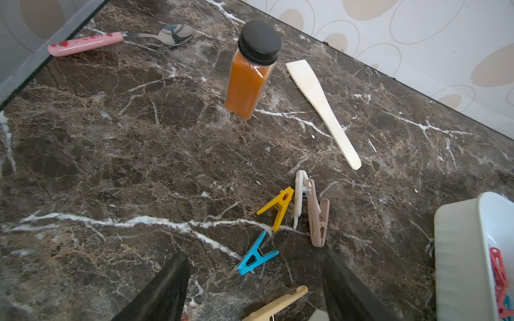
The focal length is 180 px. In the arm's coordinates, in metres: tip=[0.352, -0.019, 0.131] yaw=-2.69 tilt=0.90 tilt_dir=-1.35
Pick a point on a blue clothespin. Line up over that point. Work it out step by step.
Blue clothespin: pixel (243, 268)
Spot straight below the gripper: (225, 251)
Error right in the picture ≈ 0.019 m
Error up in the picture ≈ -0.015 m
Picture right, in the arm's axes = (cos(yaw), sin(yaw)) = (cos(-2.69), sin(-2.69)) = (-0.900, -0.436)
Picture up, in the arm's axes = (-sin(yaw), cos(yaw)) = (0.436, -0.900)
Move = error right × picture right + error up × picture up = 0.019 × (-0.900, -0.436) + (-0.015) × (0.436, -0.900) = (-0.024, 0.005) m
Goal = tip + move = (0.352, -0.019) + (-0.024, 0.005) = (0.328, -0.014) m
Distance to move = √((-0.024)² + 0.005²) = 0.025 m
Lined up to begin with (within 0.02 m)? 0.025 ≥ 0.02, so no
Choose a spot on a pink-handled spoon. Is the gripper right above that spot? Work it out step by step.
Pink-handled spoon: pixel (174, 35)
Spot straight below the gripper: (225, 251)
Error right in the picture ≈ -0.096 m
Error up in the picture ≈ 0.280 m
Picture right, in the arm's axes = (cos(yaw), sin(yaw)) = (cos(-2.69), sin(-2.69)) = (-0.900, -0.436)
Picture up, in the arm's axes = (-sin(yaw), cos(yaw)) = (0.436, -0.900)
Move = error right × picture right + error up × picture up = -0.096 × (-0.900, -0.436) + 0.280 × (0.436, -0.900) = (0.208, -0.210) m
Goal = tip + move = (0.352, -0.019) + (0.208, -0.210) = (0.560, -0.229) m
Distance to move = √(0.208² + (-0.210)²) = 0.296 m
Lined up (within 0.02 m)? 0.296 ≥ 0.02, so no
